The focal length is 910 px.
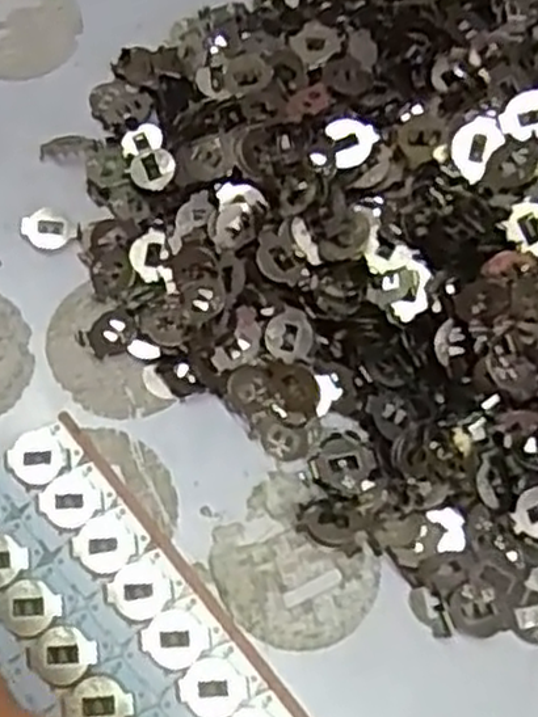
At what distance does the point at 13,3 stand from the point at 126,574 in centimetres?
23.9

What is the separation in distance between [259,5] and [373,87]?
0.238 ft

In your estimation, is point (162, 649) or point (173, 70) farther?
point (173, 70)

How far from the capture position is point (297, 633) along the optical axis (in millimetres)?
301

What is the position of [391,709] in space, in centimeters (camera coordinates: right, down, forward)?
(3.6, 10.8, 29.9)

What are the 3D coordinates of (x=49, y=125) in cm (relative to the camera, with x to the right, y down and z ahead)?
(-8.7, -9.3, 35.0)

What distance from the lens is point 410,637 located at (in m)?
0.307

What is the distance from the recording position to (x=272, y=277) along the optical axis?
0.317 m

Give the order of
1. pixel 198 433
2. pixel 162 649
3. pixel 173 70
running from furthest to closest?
pixel 173 70 > pixel 198 433 > pixel 162 649

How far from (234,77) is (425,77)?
0.069 m

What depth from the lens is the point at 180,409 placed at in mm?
319

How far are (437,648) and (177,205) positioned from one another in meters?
0.172

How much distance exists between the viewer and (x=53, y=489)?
29.8 cm

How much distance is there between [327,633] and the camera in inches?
11.94

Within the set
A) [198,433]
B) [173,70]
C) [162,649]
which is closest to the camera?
[162,649]

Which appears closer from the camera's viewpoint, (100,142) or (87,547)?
(87,547)

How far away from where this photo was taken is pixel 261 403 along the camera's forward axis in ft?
1.057

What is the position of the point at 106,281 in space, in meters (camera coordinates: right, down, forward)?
(-0.060, -0.028, 0.328)

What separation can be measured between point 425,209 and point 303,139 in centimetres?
4.8

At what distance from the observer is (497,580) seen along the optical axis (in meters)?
0.312

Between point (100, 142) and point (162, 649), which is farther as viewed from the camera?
point (100, 142)

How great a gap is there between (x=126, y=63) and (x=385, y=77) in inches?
4.12

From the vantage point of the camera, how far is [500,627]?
1.015 ft
